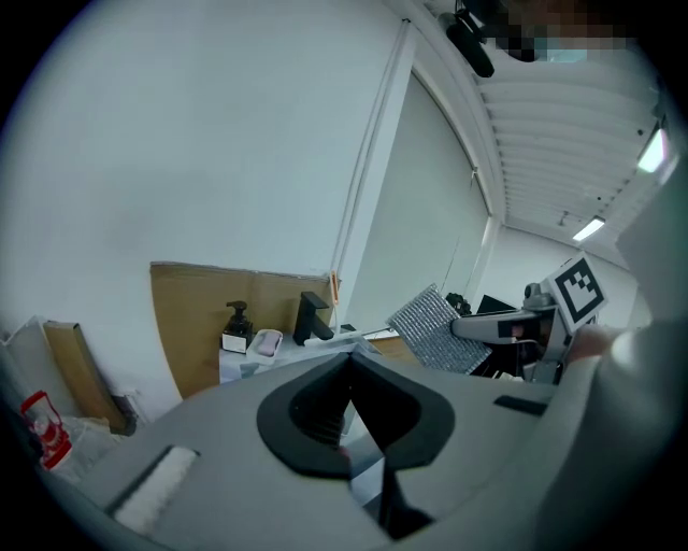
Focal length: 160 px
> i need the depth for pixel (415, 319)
About 21.2 centimetres
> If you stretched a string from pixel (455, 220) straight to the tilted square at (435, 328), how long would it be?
About 194.3 centimetres
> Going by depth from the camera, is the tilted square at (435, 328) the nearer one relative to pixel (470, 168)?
Yes
